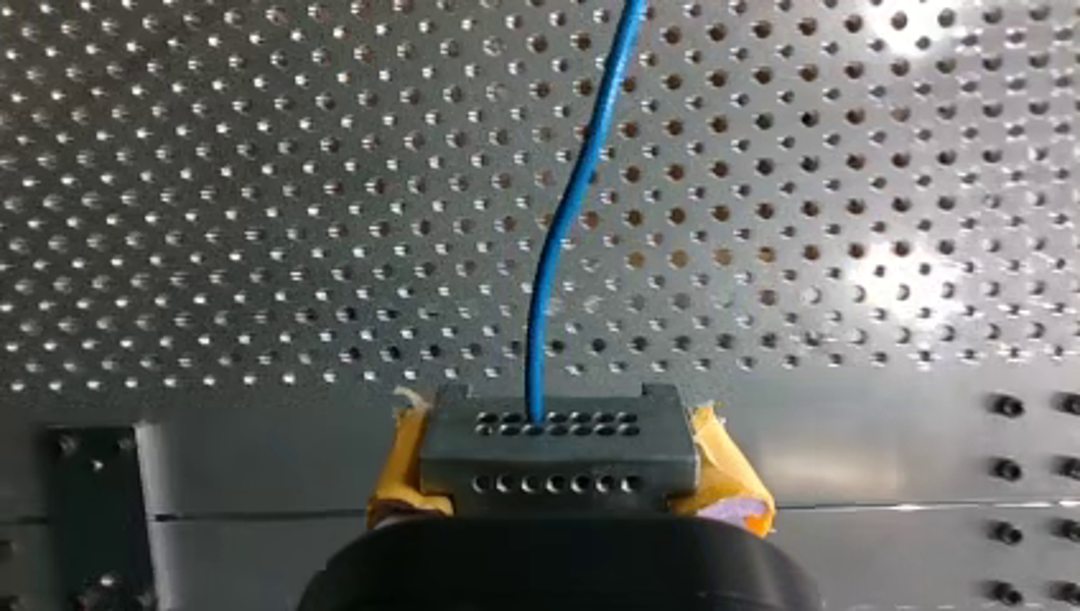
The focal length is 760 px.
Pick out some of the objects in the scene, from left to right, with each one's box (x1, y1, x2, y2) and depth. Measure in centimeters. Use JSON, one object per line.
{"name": "black metal bracket", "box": [43, 428, 158, 611], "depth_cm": 38.7}
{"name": "black bolt", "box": [991, 458, 1024, 481], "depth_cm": 35.7}
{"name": "black bolt", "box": [991, 522, 1024, 545], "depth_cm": 36.0}
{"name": "black bolt", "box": [993, 395, 1024, 418], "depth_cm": 35.3}

